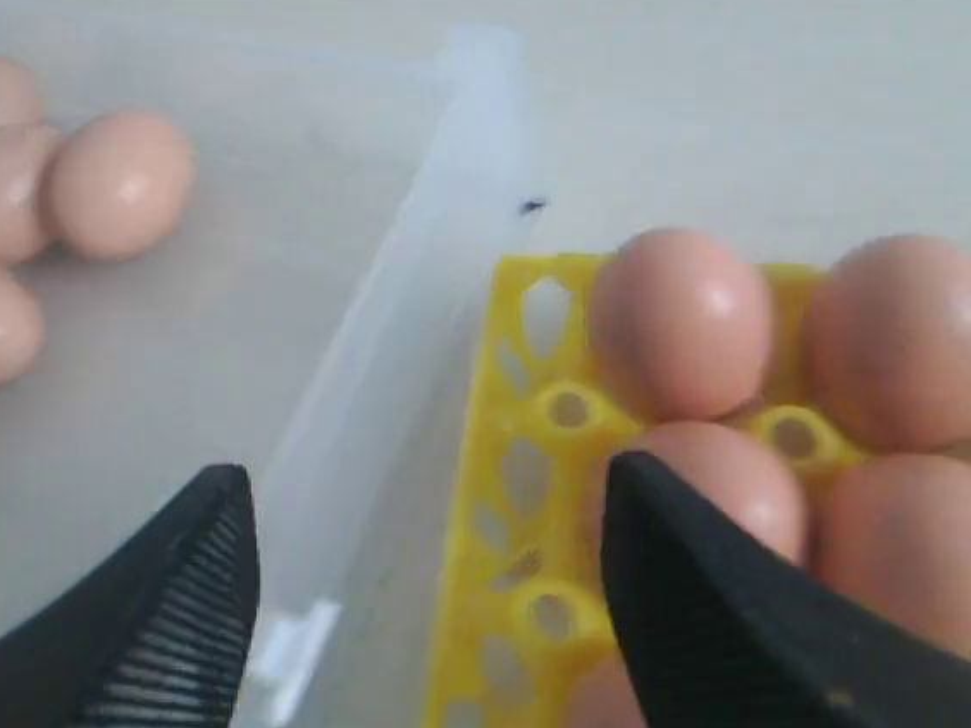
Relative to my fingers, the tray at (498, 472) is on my right.
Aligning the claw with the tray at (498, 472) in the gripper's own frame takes 1.8 centimetres to the right and 3.8 centimetres down.
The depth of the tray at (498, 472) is 20.1 centimetres.
